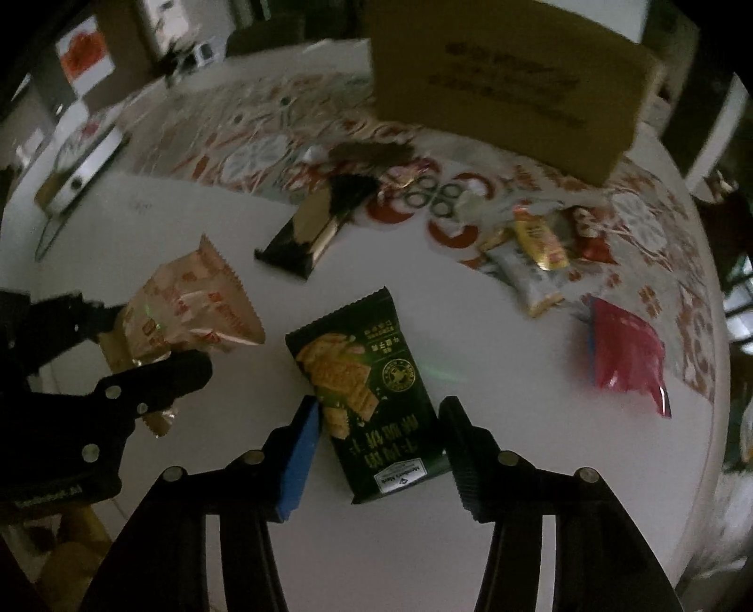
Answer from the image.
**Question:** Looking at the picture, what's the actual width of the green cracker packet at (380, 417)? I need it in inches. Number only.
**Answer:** 1.7

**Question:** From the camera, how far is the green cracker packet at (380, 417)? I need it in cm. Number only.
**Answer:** 11.2

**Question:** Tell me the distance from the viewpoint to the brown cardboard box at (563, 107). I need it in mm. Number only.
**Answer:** 141

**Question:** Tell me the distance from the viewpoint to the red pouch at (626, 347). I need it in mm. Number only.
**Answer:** 114

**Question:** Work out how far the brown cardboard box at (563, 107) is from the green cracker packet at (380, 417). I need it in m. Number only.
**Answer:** 0.249

